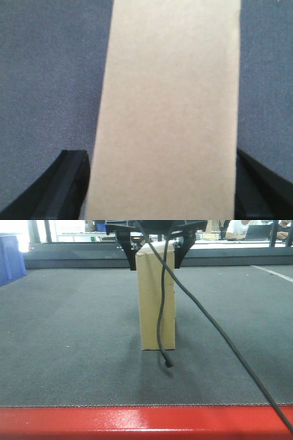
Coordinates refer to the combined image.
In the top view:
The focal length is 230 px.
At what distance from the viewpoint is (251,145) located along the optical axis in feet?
0.796

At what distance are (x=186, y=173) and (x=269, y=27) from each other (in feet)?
0.800

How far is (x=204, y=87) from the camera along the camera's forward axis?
0.075 metres

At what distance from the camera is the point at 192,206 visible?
6.9 centimetres

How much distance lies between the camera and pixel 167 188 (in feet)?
0.230

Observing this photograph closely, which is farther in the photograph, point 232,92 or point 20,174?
point 20,174

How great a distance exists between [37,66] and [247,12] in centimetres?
23.9

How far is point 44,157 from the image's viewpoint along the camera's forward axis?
9.06 inches

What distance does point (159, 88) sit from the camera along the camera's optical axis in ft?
0.250

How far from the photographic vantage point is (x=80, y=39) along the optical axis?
256mm

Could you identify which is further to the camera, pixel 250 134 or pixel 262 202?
pixel 250 134

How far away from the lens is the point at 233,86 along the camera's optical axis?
74mm

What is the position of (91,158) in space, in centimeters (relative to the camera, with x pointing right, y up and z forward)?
(-5.3, -5.4, 22.1)

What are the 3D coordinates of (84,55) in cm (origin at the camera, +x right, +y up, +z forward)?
(-6.8, 5.2, 25.0)

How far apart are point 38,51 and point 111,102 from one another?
0.710 feet

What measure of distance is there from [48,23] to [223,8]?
0.773 feet
